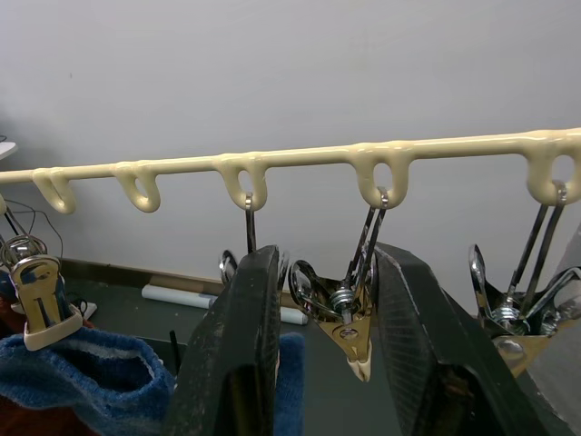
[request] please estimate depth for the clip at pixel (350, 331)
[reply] around 11.2 centimetres
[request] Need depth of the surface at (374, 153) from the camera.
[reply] around 9.7 centimetres
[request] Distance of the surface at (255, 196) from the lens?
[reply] around 11.4 centimetres
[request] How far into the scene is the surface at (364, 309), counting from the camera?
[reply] around 10.5 centimetres
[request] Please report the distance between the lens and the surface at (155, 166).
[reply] around 12.3 centimetres
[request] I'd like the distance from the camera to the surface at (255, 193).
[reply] around 11.4 centimetres
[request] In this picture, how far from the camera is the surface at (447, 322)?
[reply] around 6.6 centimetres
